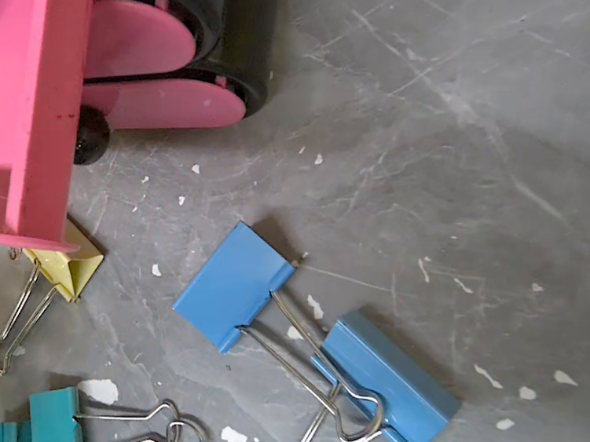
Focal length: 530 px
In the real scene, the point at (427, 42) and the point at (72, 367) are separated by 23.8 cm, point to point.
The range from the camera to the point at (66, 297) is 28.8 cm.
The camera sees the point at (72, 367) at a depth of 27.8 cm.
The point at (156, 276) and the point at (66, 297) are 6.0 cm apart.
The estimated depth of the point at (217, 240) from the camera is 27.7 cm.
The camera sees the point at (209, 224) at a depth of 28.0 cm.
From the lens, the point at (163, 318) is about 27.3 cm away.
